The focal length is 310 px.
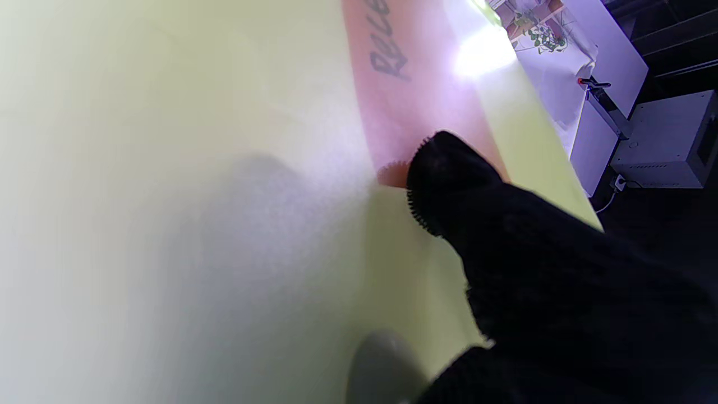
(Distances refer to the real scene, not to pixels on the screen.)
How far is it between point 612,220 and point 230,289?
2.925 meters

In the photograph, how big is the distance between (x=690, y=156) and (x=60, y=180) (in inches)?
103.13

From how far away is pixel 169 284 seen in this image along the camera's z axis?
6.9 cm

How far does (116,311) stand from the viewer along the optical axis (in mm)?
64

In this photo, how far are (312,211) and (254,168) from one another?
0.066ft

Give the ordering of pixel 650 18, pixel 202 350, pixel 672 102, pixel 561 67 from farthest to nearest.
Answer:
pixel 650 18, pixel 672 102, pixel 561 67, pixel 202 350

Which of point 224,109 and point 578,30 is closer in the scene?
point 224,109

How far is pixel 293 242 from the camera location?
86mm

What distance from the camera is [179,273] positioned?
7.1cm

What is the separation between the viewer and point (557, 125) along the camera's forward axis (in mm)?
1021

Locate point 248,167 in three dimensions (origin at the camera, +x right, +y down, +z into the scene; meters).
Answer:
(-0.028, -0.011, 0.085)

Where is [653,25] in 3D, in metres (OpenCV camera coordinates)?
(2.333, -1.394, 2.315)

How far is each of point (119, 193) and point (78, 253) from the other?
0.015 meters

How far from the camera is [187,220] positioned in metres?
0.074

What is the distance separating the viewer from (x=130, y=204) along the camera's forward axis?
0.070 meters

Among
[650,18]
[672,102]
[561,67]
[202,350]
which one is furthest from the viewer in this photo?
[650,18]

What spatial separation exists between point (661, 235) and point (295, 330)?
288.4 cm

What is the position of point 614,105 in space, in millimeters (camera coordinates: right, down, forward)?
(1685, -644, 1940)

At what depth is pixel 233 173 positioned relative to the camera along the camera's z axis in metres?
0.082

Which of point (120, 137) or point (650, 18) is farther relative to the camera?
point (650, 18)

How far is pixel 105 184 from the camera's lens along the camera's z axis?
0.068 m

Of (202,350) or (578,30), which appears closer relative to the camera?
(202,350)
